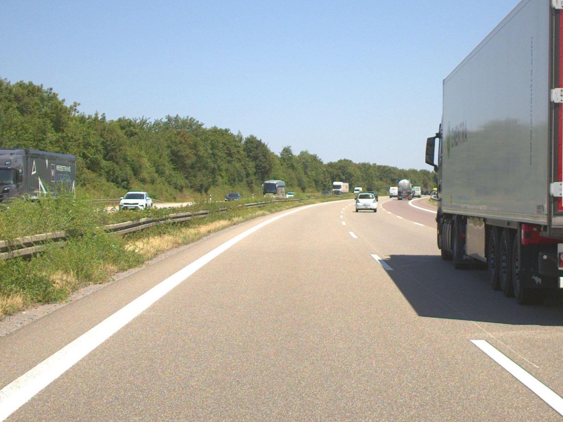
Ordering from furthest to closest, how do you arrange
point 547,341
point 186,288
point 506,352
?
point 186,288 → point 547,341 → point 506,352

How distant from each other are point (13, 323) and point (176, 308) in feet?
8.02

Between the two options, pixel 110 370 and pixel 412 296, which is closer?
pixel 110 370

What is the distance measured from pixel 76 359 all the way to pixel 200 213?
39277mm

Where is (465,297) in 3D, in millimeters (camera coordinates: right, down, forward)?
(2691, 1255, 18613)

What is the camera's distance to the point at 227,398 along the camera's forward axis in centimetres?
933

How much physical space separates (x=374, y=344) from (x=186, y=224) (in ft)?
102

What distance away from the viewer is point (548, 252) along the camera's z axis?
1538cm

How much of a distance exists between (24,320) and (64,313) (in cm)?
79

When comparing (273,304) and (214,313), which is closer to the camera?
(214,313)

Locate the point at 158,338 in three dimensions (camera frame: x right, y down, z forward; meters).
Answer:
(-1.26, 1.30, 13.06)

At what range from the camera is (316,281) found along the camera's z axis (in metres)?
21.5

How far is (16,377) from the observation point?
10.4m

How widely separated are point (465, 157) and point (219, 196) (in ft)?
116

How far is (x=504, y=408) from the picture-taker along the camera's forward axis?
29.4ft

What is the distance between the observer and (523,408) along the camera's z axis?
9.03m

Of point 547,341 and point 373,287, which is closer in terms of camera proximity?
point 547,341

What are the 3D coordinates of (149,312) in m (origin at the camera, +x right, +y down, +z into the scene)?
(-1.62, 1.24, 15.61)

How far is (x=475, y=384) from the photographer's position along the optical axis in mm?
10094

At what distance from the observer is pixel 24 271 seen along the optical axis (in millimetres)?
17309

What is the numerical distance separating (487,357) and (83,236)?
47.9 ft

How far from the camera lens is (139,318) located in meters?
15.5

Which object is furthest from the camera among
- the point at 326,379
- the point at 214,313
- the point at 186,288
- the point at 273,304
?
the point at 186,288
